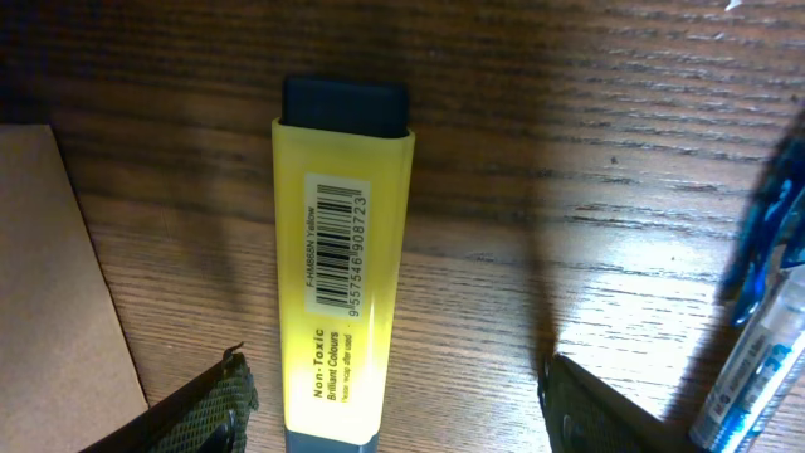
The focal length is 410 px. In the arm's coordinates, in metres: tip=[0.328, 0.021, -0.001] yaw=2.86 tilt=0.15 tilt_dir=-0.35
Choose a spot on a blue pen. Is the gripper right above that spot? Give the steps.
Blue pen: at (761, 371)
Spot straight below the gripper: (404, 344)
Gap right in the picture ≈ 0.075 m
Gap up in the picture ≈ 0.009 m (as if seen from straight overhead; perspective puts the point's pixel below the landing spot)
Picture right, in the arm's axes = (cos(yaw), sin(yaw)) = (cos(2.86), sin(2.86)) = (-0.961, 0.278)
Picture up, in the arm's axes = (-sin(yaw), cos(yaw)) = (-0.278, -0.961)
Move = gap right × picture right + gap up × picture up = 0.075 × (-0.961, 0.278) + 0.009 × (-0.278, -0.961) = (-0.075, 0.012) m
New position = tip + move = (0.328, 0.021) + (-0.075, 0.012) = (0.253, 0.033) m
Distance to move = √((-0.075)² + 0.012²) = 0.076 m
Lined up (within 0.02 m)? 0.076 ≥ 0.02, so no
